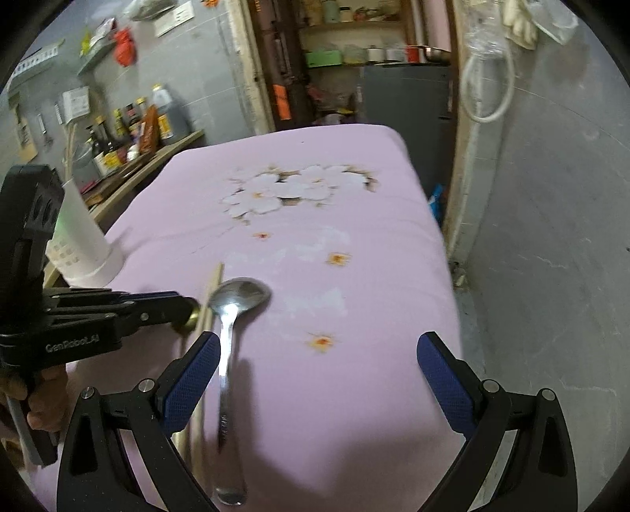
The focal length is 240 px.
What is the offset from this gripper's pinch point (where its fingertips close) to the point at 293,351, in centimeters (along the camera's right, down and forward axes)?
(-1.4, 1.1, 0.0)

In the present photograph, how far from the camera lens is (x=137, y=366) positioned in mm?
128

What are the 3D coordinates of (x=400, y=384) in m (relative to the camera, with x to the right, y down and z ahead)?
(0.042, 0.060, 0.107)

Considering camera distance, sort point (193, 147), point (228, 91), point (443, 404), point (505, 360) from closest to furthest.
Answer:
1. point (443, 404)
2. point (505, 360)
3. point (228, 91)
4. point (193, 147)

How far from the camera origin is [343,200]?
23.2 centimetres

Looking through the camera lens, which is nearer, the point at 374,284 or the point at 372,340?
the point at 372,340

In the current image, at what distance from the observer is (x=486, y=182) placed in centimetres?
69.6

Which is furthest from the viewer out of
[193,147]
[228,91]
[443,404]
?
[193,147]

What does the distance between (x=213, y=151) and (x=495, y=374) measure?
1.040m

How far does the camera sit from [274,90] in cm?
73.2

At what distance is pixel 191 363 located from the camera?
8.0 cm

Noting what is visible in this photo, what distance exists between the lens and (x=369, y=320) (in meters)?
0.136

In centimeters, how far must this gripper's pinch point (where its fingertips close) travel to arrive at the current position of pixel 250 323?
4.6

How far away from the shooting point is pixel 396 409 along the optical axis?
9.8 centimetres

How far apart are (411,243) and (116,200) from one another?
63.9 cm

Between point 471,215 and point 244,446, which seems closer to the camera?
point 244,446

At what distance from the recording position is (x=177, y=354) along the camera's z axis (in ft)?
0.445

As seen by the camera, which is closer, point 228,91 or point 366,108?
point 228,91

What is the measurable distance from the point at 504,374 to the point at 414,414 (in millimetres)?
770

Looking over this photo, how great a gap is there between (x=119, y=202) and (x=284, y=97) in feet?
3.988

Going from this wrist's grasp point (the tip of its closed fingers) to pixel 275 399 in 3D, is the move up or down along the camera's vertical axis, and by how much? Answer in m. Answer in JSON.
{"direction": "down", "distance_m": 0.033}

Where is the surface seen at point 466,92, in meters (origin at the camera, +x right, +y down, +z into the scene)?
(0.479, -0.552, 0.510)

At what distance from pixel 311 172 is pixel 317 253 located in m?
0.157

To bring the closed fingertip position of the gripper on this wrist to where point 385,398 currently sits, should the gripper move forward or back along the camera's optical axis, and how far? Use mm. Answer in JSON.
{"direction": "back", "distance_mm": 26}

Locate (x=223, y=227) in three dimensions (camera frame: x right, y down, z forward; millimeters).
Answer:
(-94, -39, 231)

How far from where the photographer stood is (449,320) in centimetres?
13.1

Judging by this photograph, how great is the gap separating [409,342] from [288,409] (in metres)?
0.074
